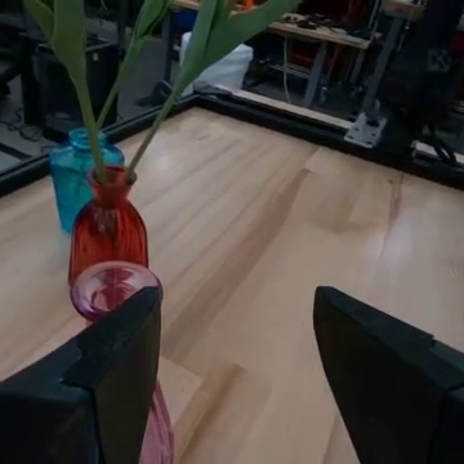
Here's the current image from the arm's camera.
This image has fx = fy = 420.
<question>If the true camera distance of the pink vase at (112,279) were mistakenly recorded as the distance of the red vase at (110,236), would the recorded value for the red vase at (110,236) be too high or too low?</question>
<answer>too low</answer>
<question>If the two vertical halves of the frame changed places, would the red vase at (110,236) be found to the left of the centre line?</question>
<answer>no</answer>
